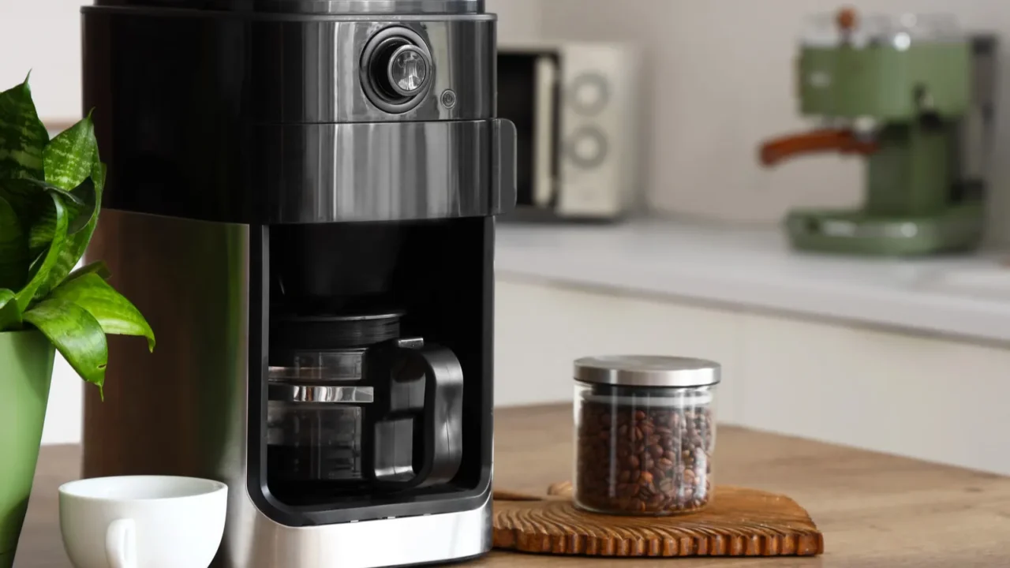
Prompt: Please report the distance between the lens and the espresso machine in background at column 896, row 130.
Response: 10.8 feet.

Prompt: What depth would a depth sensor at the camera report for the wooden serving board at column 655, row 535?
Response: 5.1 feet.

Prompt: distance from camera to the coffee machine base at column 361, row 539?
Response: 5.0 feet.

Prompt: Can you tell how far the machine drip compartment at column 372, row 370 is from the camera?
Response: 5.1 feet.

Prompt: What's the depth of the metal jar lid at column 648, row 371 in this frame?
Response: 5.3 feet.

